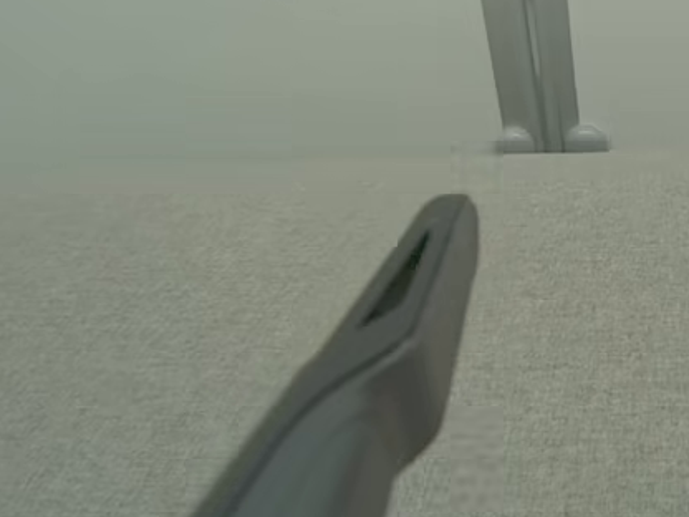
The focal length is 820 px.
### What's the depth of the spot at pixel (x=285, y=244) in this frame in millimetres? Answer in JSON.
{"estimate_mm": 417}

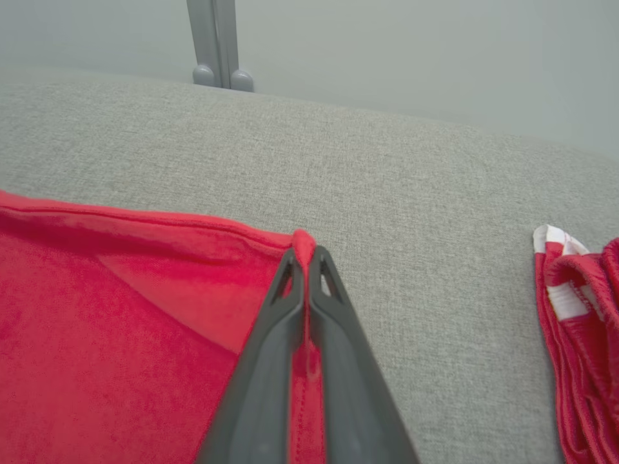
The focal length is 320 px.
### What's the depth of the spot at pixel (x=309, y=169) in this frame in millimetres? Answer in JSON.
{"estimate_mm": 219}

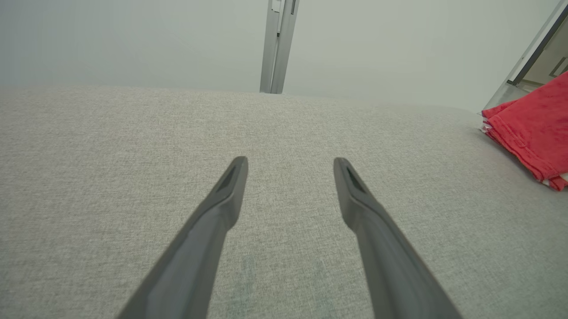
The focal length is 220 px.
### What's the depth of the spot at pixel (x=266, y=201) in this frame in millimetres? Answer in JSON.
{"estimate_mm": 186}

